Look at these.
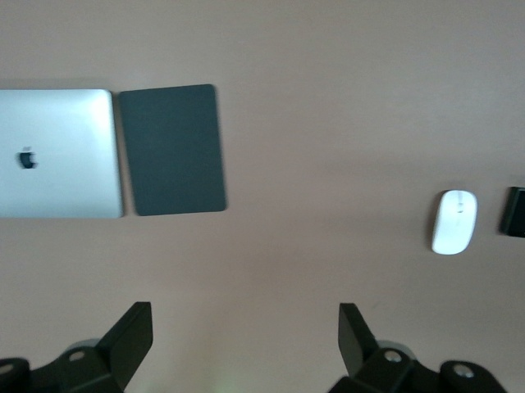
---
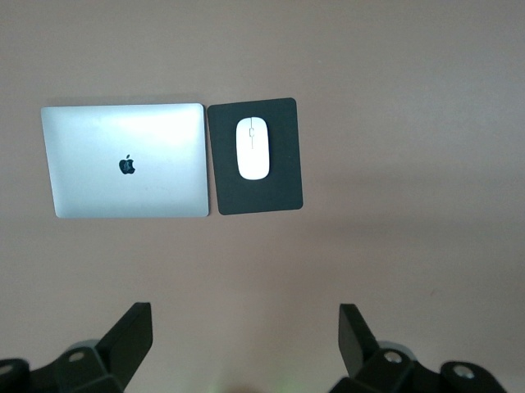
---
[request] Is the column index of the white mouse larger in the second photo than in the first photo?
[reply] No.
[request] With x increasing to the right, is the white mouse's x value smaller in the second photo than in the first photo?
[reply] Yes.
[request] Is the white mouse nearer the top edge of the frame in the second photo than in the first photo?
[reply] Yes.
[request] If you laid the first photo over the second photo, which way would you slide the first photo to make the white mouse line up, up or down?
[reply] Up.
